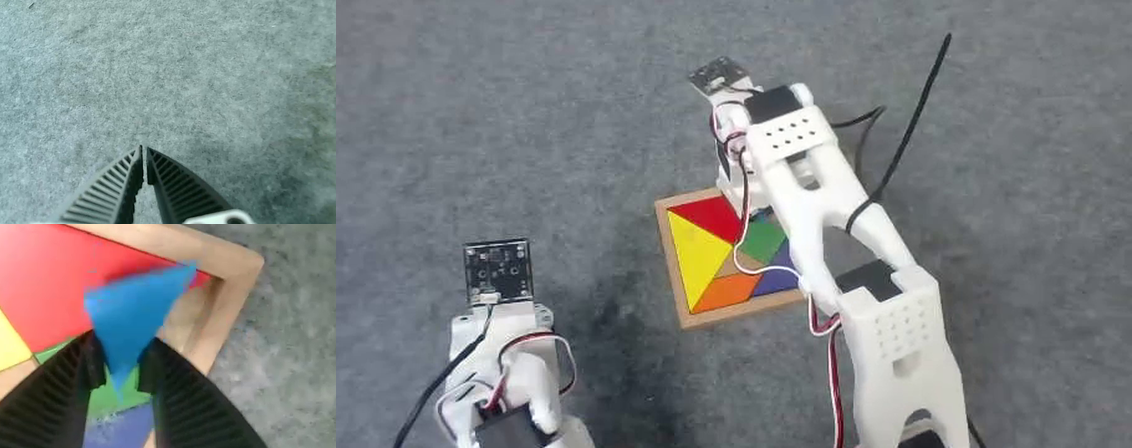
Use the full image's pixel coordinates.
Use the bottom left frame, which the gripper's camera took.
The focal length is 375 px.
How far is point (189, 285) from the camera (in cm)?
12.3
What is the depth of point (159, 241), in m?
0.117
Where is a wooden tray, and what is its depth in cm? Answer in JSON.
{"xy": [236, 265], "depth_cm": 11.9}
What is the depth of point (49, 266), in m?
0.120
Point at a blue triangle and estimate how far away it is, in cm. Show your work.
Location: (134, 311)
Endpoints: (92, 289), (157, 330)
Size in the image = √((157 - 92)² + (330 - 289)²) = 77 px
Actual size ≈ 2.4 cm
Depth = focal length · actual size / size in the image = 375 · 2.4 / 77 = 11.7 cm
